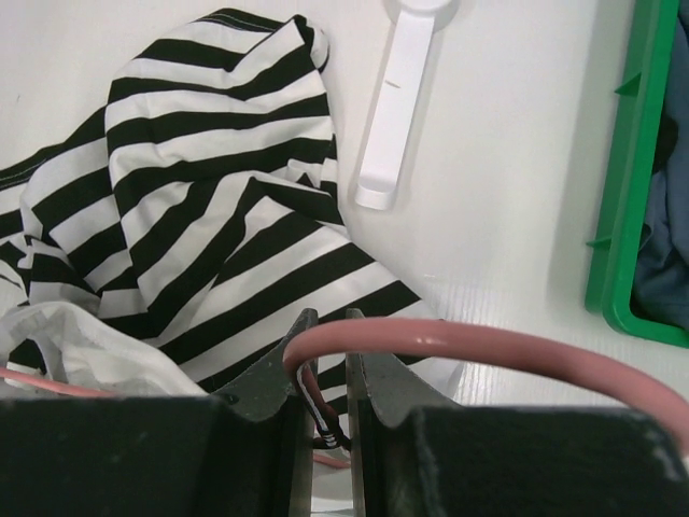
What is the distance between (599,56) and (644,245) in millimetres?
170

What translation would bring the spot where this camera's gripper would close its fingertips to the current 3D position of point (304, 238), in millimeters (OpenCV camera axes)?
(-23, -36, 134)

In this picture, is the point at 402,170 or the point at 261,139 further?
the point at 402,170

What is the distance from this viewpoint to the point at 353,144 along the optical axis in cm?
33.9

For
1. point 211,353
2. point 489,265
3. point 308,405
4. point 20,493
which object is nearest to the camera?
point 20,493

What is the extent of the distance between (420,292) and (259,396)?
0.256m

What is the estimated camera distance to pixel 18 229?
33.1 centimetres

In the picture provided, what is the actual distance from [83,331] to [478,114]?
0.321 metres

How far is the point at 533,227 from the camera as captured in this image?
0.326 metres

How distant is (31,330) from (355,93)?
28.2cm

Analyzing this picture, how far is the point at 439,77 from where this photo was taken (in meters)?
0.344

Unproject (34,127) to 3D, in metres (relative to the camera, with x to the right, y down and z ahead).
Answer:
(-0.260, -0.113, 0.349)

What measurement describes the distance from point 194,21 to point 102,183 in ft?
0.515

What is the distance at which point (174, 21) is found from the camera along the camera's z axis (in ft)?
1.173

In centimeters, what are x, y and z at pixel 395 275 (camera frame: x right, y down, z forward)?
(3.9, 1.0, 32.5)

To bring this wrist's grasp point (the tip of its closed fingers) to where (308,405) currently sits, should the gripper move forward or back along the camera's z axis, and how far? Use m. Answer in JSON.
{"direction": "back", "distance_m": 0.053}

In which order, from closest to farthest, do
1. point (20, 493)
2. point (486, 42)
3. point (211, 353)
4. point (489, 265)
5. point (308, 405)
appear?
point (20, 493) → point (308, 405) → point (211, 353) → point (489, 265) → point (486, 42)

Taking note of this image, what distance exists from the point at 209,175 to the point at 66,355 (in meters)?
0.148

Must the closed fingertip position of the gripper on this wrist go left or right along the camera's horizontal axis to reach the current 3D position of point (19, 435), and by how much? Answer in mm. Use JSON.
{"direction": "left", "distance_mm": 21}

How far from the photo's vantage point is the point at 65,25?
0.360 meters

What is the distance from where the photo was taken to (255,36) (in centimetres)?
35.4

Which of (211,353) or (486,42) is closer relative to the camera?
(211,353)

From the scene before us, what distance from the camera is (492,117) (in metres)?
0.338

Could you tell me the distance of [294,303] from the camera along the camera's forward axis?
0.294 meters

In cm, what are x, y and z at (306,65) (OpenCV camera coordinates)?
(-3.0, -15.4, 32.7)

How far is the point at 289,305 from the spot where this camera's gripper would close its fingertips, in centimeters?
15.0

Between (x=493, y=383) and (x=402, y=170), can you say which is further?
(x=402, y=170)
